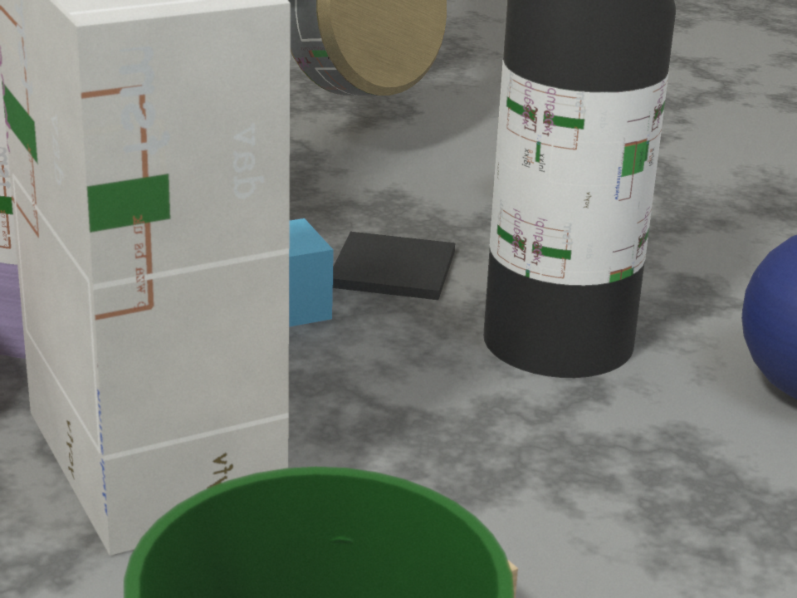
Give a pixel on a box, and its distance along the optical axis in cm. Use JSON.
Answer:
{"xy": [151, 242], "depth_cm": 43.3}

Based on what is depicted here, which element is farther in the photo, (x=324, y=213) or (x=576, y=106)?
(x=324, y=213)

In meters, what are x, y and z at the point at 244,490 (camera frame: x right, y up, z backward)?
(-0.033, -0.041, -0.329)

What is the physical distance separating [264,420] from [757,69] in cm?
53.6

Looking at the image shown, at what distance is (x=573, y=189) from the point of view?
547 mm

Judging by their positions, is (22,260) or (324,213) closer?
(22,260)

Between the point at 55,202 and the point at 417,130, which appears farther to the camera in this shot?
the point at 417,130

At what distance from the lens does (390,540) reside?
33.7cm

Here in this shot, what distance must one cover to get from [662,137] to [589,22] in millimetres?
301

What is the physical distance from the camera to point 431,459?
0.530 meters

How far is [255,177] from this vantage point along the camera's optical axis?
44.0 cm

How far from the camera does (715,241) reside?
0.697m

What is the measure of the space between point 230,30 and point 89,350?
0.104m

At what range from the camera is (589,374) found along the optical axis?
0.584m

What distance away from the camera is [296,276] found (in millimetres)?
602

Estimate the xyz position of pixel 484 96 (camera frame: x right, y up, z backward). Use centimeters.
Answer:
(4.8, 11.3, -85.5)

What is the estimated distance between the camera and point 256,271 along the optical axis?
0.454 meters

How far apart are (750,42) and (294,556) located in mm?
701
